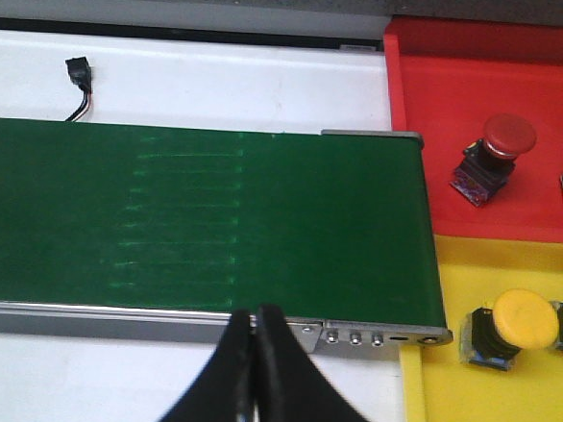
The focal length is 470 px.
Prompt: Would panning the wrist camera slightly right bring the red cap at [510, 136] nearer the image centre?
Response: yes

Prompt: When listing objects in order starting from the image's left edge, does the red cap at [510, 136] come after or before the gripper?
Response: after

